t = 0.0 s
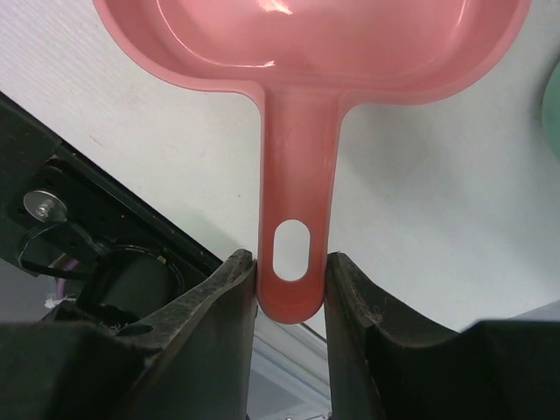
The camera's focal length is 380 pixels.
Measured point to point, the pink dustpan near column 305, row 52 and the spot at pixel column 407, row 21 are 3.8 cm apart.
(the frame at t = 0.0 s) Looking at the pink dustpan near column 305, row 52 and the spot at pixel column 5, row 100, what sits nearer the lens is the pink dustpan near column 305, row 52.
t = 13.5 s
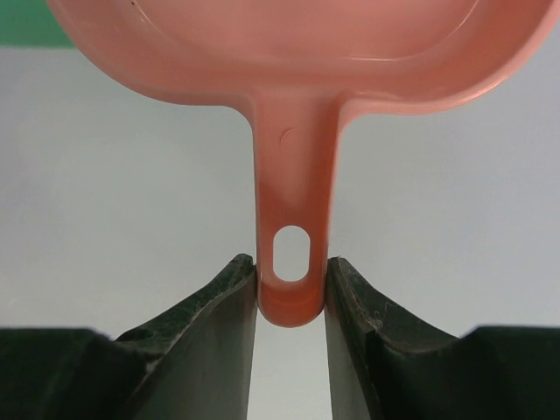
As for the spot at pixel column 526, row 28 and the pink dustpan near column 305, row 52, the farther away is the pink dustpan near column 305, row 52.
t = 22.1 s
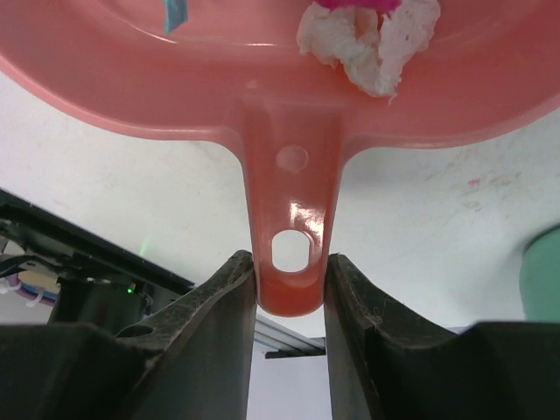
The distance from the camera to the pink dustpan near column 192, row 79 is 10.7 cm.
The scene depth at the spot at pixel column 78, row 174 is 18.5 cm.
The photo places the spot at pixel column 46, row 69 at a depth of 8.7 cm.
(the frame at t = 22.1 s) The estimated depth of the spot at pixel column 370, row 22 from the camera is 10.1 cm.
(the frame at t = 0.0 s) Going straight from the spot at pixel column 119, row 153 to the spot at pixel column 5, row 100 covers 7.0 cm.
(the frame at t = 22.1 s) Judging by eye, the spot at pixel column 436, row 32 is 10.3 cm from the camera.
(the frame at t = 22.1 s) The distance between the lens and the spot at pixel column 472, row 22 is 10.1 cm.
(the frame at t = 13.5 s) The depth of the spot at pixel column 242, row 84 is 11.1 cm.
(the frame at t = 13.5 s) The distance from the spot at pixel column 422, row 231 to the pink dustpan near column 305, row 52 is 13.5 cm.
